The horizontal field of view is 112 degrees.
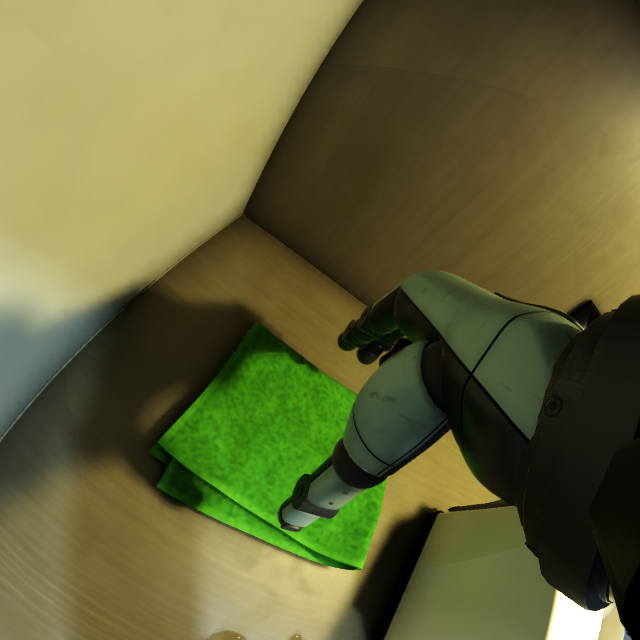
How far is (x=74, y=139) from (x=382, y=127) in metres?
0.237

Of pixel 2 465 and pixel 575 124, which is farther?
pixel 575 124

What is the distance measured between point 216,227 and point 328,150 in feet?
0.443

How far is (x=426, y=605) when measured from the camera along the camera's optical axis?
0.164m

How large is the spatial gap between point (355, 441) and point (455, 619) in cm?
18.1

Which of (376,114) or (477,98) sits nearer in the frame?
(477,98)

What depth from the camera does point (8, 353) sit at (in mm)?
114

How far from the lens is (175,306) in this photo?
0.252 m

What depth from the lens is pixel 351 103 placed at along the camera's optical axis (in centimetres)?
23.9

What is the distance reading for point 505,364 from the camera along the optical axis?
60mm

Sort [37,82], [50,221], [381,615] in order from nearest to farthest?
1. [37,82]
2. [50,221]
3. [381,615]

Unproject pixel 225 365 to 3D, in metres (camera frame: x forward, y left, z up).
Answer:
(0.228, 0.068, -0.033)

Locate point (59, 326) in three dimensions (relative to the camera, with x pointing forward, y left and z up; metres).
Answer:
(0.153, 0.157, -0.004)

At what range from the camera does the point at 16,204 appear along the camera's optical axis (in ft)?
0.256

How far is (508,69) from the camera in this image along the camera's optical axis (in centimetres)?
17.1

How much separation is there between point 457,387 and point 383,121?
0.254m

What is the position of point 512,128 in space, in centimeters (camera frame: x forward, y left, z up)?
(20.1, -15.6, 15.6)

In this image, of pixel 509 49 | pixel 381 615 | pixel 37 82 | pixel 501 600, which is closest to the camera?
pixel 37 82

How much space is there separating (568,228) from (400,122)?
7.04 inches

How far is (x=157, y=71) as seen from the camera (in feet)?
0.322

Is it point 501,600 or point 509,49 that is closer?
point 501,600

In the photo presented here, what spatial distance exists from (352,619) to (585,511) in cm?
24.9

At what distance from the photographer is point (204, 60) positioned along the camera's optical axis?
11.6 centimetres
